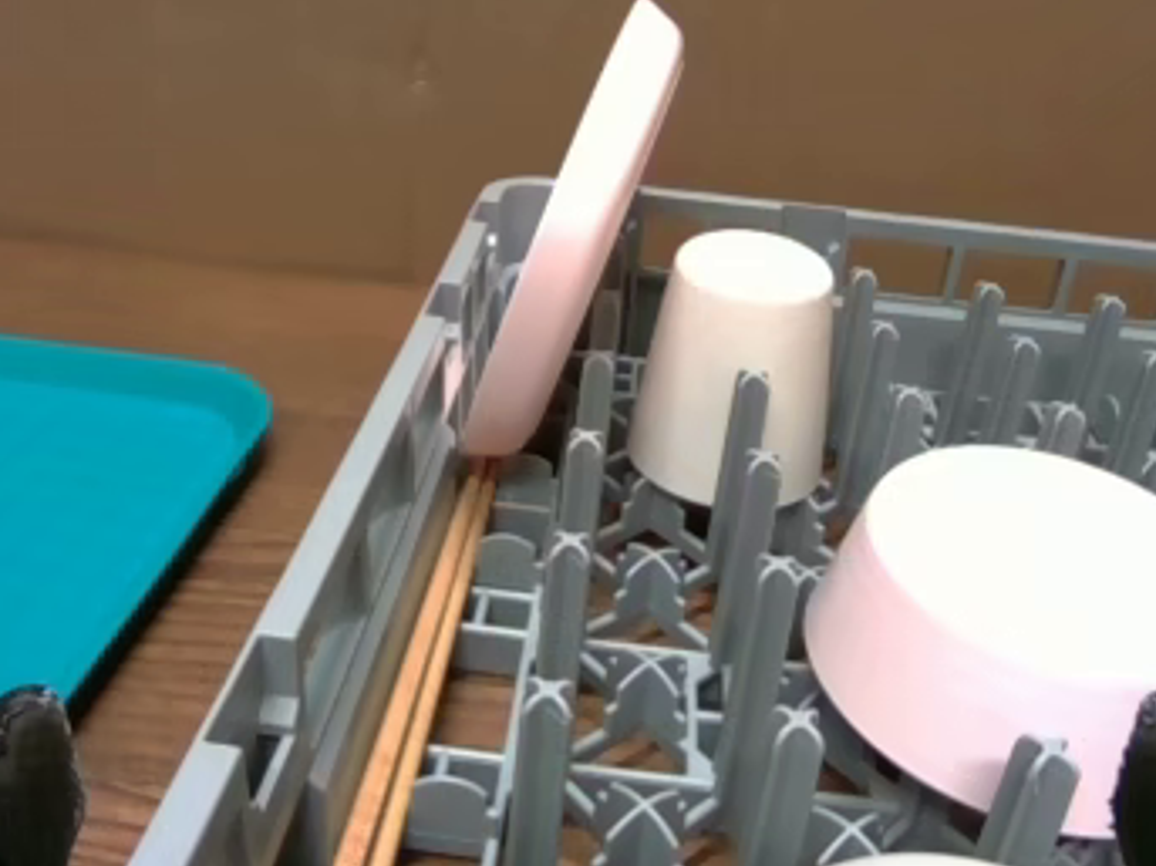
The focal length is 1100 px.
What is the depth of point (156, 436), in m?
0.47
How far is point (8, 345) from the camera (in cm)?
50.0
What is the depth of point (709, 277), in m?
0.38
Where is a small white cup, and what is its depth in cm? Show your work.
Position in the image: (749, 298)
Opposite edges: (650, 361), (828, 375)
Size in the image = √((828 − 650)² + (375 − 361)²) = 179 px
True size ≈ 6.4 cm
Depth = focal length × true size ÷ size in the image = 1100 × 6.4 ÷ 179 = 39.3 cm
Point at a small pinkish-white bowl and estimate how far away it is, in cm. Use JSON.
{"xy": [1026, 601], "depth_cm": 26.5}
